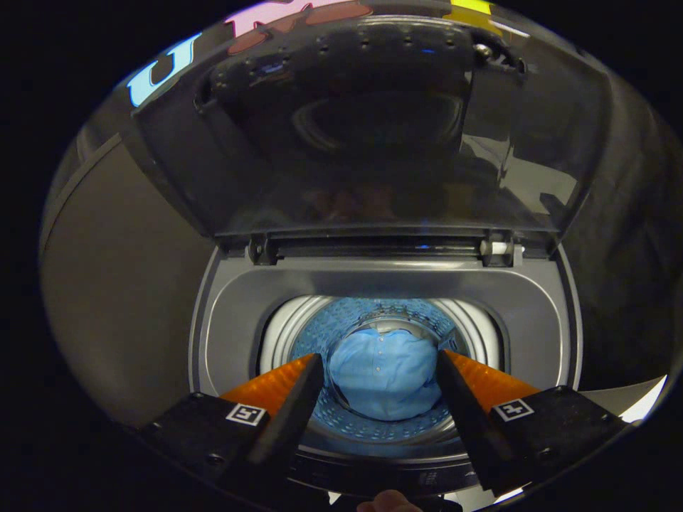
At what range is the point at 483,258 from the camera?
0.188 m

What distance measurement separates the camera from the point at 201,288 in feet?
0.807

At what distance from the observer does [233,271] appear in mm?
261

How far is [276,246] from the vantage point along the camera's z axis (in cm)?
26.0

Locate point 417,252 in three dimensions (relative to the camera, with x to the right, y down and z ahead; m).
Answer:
(0.071, -0.005, 0.211)

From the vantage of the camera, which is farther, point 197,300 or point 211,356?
point 197,300

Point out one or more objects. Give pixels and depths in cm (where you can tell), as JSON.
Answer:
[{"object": "clothes", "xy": [380, 380]}, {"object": "drum", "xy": [375, 316]}, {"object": "small square black-and-white marker", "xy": [246, 413], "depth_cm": 6.8}, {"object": "washing machine", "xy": [531, 320]}]

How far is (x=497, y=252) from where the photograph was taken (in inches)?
7.12

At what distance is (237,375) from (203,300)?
0.355 feet

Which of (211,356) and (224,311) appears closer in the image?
(211,356)

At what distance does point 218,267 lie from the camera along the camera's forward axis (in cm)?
27.0

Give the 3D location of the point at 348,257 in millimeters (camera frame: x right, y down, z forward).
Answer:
(7, 1, 232)

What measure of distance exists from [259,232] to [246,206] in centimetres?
4.0

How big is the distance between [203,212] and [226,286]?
100 mm

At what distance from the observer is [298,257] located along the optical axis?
0.250 meters

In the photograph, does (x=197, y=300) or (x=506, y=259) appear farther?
(x=197, y=300)

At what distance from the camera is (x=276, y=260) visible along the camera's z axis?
0.256 metres

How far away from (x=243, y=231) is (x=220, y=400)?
20.6 cm
